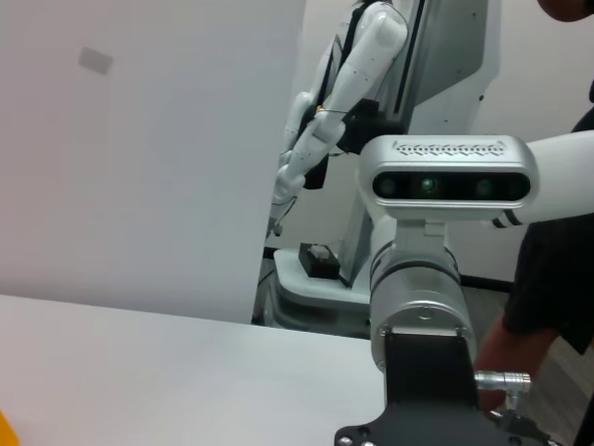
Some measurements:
how far is point (548, 288) from point (324, 106) in real life 0.9 metres.
Determine whether point (313, 287) is positioned farther from the camera than point (548, 288). Write 1 for yes and 0 for no. 1
How much distance separates the camera from point (312, 267)? 2.1 metres.
If you stretched a string from point (410, 23) straight to point (584, 389), how long would it be? 1.5 metres.
Say the depth of point (584, 389). 2.3 metres.
What's the camera's distance to point (324, 106)? 1.9 metres.
